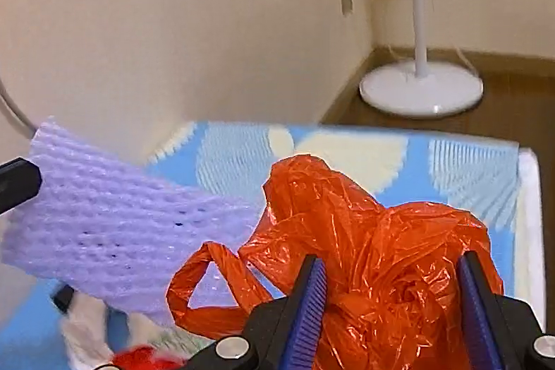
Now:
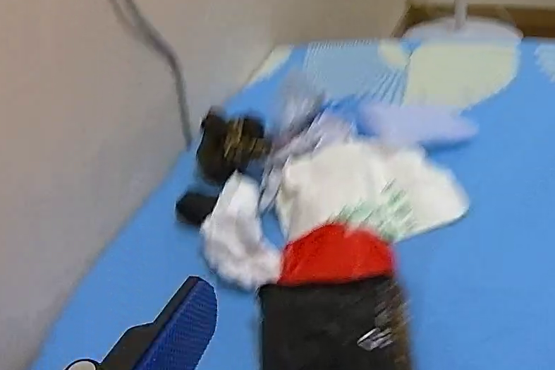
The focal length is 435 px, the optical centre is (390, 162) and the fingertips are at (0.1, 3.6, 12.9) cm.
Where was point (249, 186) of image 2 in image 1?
[98, 296]
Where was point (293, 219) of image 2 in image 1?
[136, 327]
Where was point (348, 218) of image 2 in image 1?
[160, 344]
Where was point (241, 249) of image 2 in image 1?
[84, 354]
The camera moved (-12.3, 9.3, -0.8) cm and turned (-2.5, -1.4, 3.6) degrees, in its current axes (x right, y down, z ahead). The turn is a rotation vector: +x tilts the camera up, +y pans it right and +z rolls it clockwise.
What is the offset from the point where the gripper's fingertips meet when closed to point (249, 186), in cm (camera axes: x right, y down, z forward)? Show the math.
Match in image 1: (98, 296)
Lens distortion: too large to triangulate
Depth by eye ~ 30.1 cm
Right of the camera ~ -10.1 cm
Down from the camera ~ 1.7 cm
From the fingertips = (right, down, depth) - fingertips = (-10.1, 1.7, 30.1) - (0.1, 3.6, 12.9) = (-10.2, -1.9, 17.2) cm
Would the fingertips close on that exact spot? no
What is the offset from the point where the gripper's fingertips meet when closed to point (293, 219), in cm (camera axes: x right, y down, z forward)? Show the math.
Match in image 1: (136, 327)
Lens distortion: too large to triangulate
Depth by eye ~ 30.7 cm
Right of the camera ~ -7.0 cm
Down from the camera ~ 4.1 cm
From the fingertips = (right, down, depth) - fingertips = (-7.0, 4.1, 30.7) - (0.1, 3.6, 12.9) = (-7.1, 0.5, 17.8) cm
Would the fingertips close on that exact spot? no
